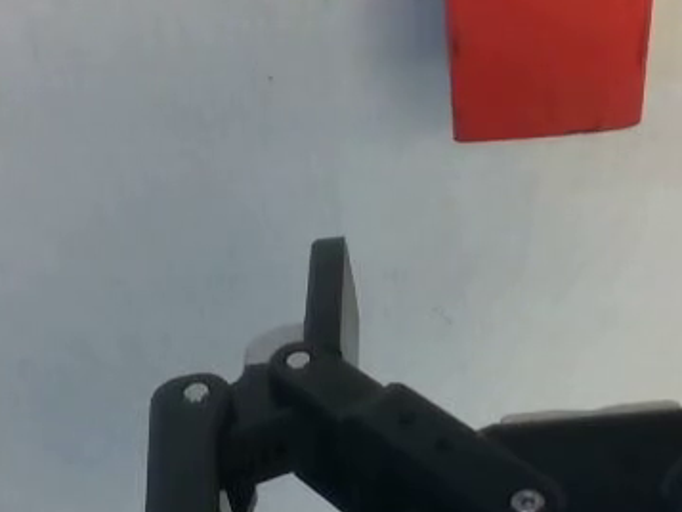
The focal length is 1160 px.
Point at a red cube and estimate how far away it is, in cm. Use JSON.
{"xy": [549, 0], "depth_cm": 28.3}
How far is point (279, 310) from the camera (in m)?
0.425
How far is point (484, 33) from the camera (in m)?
0.288
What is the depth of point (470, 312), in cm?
42.8
